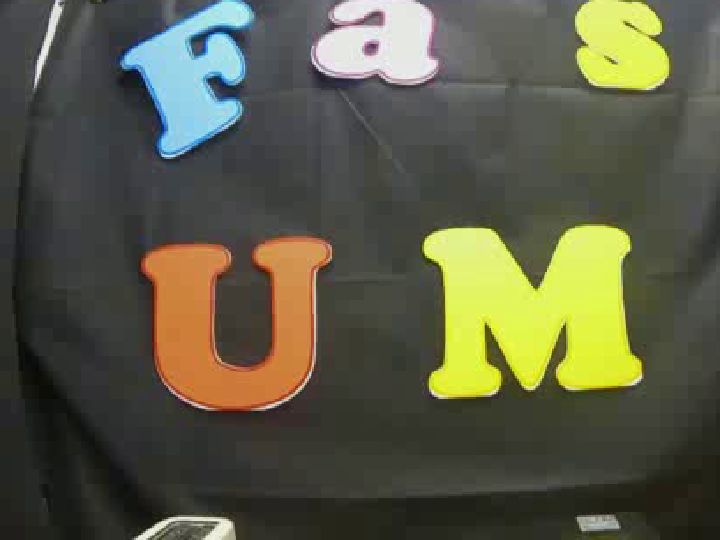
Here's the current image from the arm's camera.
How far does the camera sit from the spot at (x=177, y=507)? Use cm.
82.5 centimetres
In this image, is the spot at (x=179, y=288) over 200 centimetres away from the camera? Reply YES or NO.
NO
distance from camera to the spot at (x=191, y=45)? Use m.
1.028 metres
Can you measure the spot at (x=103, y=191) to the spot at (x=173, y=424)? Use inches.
18.7 inches
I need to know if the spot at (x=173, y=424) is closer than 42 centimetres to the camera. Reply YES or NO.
NO
